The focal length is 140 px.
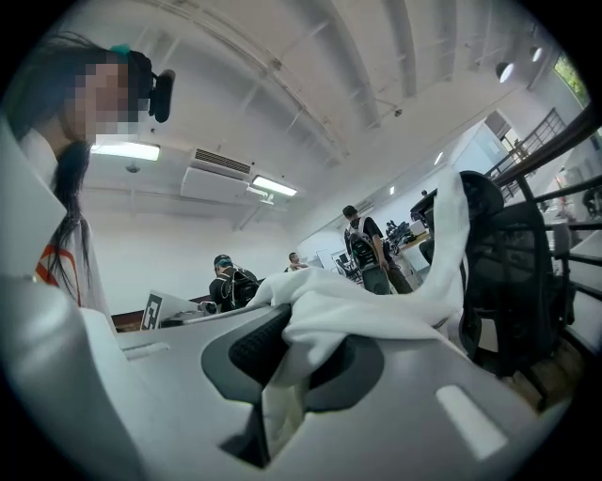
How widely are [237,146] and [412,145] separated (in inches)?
163.98

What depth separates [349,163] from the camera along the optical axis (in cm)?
355.3

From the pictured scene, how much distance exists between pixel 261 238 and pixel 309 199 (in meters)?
1.849

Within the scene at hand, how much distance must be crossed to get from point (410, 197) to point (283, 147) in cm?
599.3

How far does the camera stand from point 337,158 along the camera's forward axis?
10.867 feet

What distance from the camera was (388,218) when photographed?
5.951 m

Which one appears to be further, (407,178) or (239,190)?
(407,178)

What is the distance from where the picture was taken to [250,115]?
1703 millimetres

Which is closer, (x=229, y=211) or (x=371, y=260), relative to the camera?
(x=371, y=260)

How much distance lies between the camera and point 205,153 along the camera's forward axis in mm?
1425

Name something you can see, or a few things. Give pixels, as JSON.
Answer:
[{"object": "white garment", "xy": [324, 319]}, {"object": "black chair", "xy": [509, 283]}]

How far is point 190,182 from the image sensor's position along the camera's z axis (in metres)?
1.595

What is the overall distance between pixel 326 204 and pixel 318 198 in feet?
1.037

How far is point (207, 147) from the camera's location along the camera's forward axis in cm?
180.1

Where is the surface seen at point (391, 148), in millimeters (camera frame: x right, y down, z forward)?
(2437, -2343, 3008)

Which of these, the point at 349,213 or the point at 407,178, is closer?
the point at 349,213

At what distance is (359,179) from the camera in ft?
11.589

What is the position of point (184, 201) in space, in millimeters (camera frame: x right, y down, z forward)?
(-2153, -673, 2200)
